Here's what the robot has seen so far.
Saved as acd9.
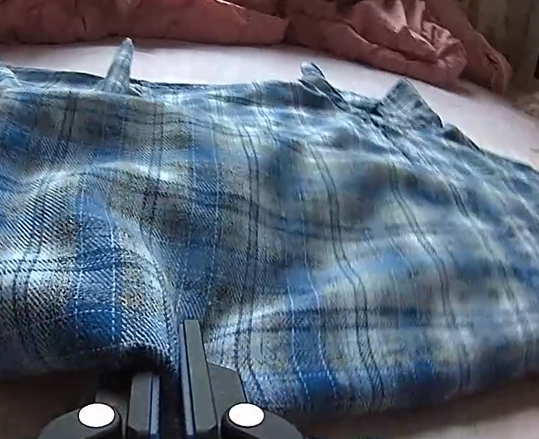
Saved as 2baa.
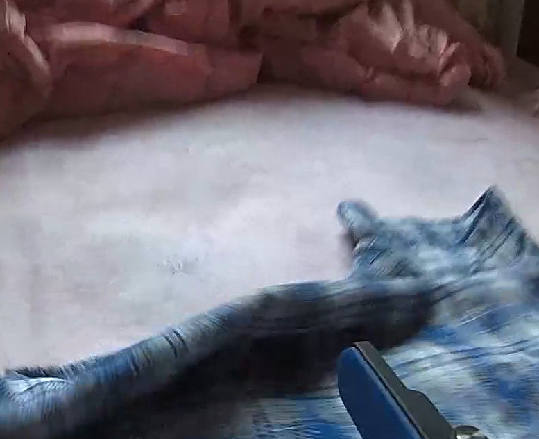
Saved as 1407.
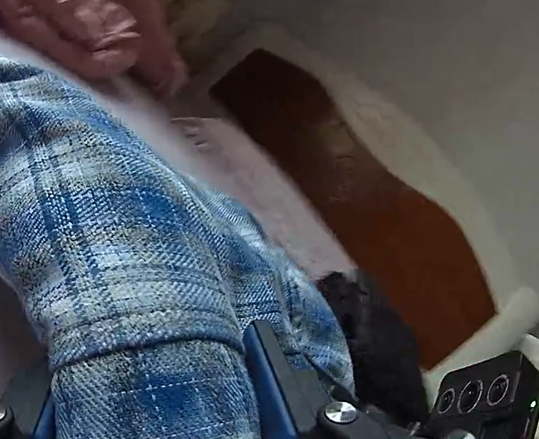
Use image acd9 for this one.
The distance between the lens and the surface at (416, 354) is 147 millimeters.
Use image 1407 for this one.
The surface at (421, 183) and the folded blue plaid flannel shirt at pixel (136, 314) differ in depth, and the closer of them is the folded blue plaid flannel shirt at pixel (136, 314).
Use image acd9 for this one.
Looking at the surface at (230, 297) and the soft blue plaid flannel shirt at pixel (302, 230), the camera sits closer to the surface at (230, 297).
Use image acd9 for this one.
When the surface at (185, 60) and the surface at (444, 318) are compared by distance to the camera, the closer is the surface at (444, 318).
